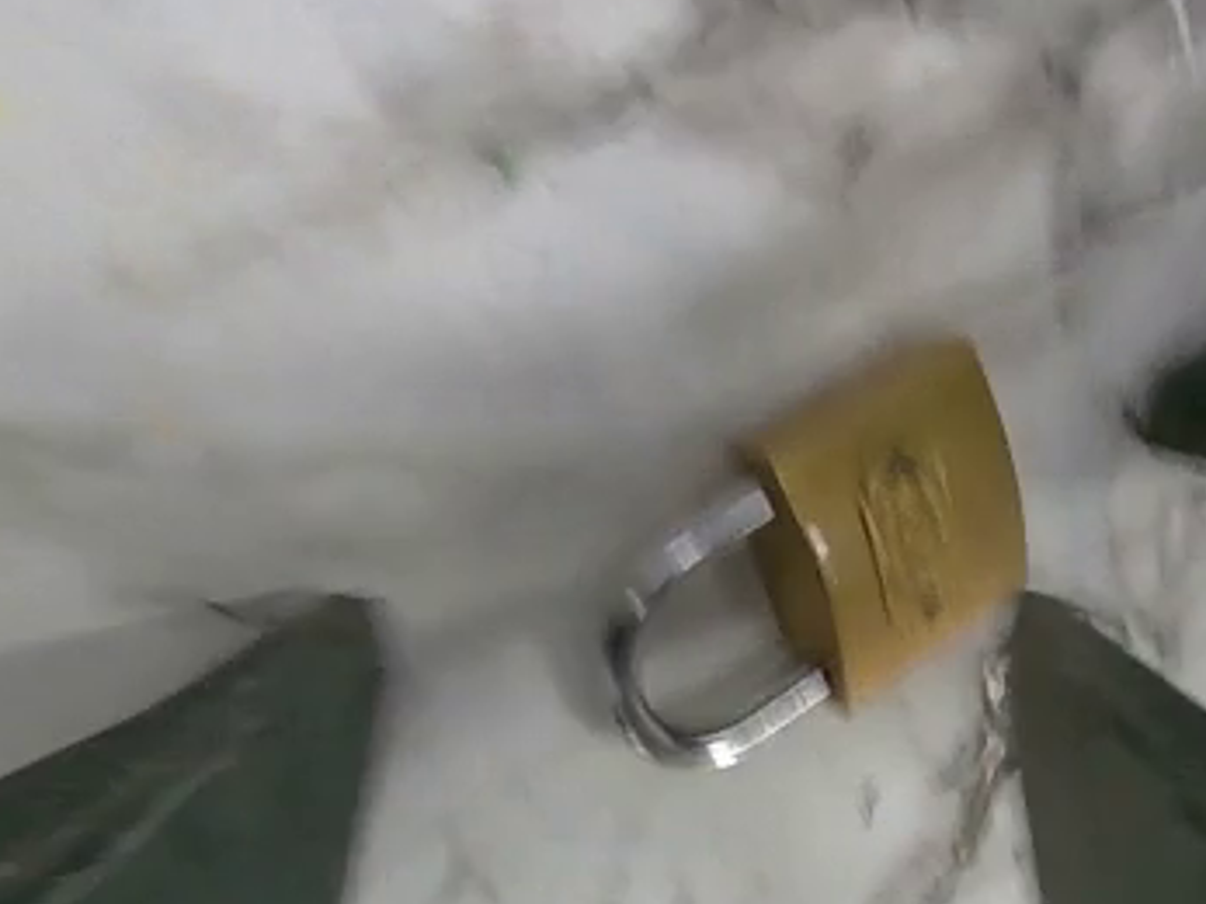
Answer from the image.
> How far does the brass padlock at (x=874, y=505) extend at its longest? Reply in plain English.
2.1 inches, roughly.
